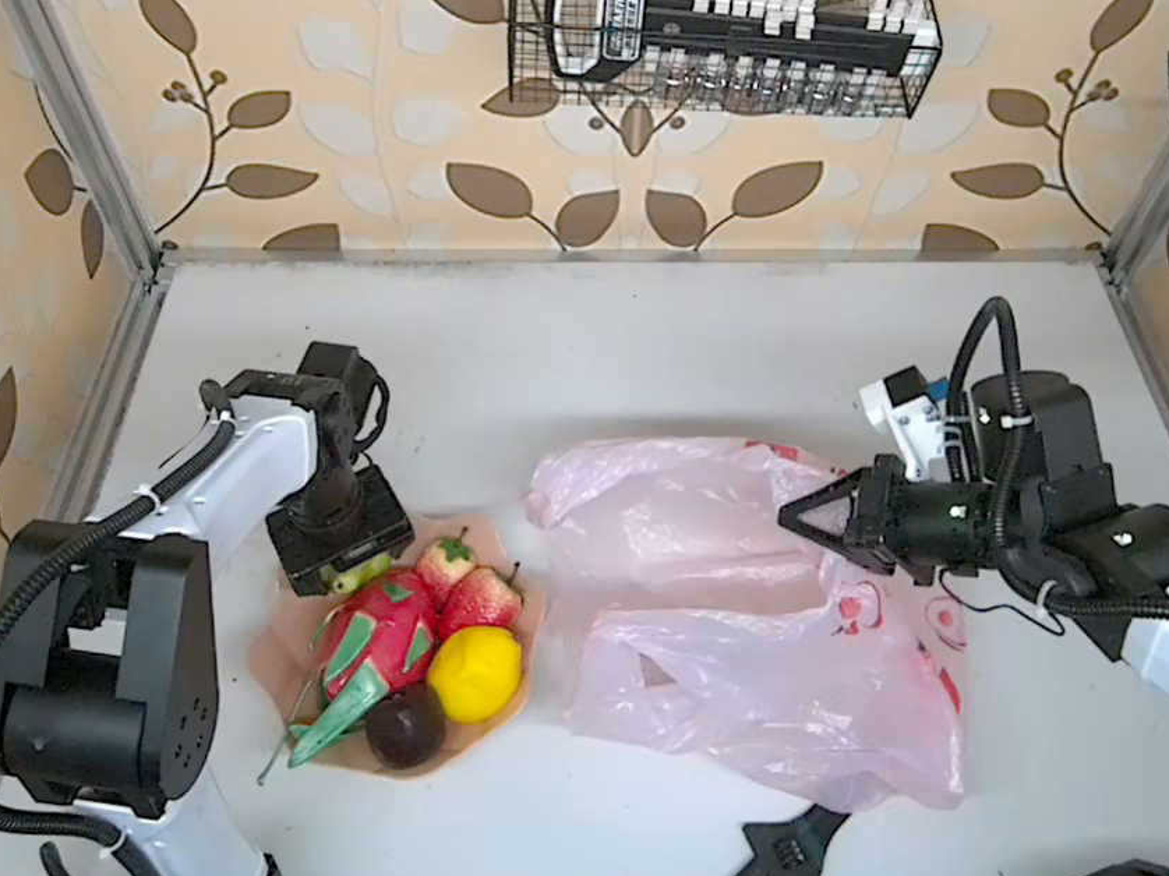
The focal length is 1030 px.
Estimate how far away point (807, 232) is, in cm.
123.4
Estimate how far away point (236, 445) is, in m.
0.607
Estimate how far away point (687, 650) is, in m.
0.708
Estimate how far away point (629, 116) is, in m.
1.110
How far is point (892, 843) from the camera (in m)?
0.826
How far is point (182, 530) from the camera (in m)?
0.515
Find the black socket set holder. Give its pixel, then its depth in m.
(604, 21), 0.856 m
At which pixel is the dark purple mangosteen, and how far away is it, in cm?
(405, 727), 78.4 cm
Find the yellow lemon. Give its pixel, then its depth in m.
(474, 674), 0.826 m
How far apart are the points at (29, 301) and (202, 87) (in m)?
0.284
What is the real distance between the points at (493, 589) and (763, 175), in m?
0.578
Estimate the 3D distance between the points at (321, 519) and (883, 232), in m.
0.777
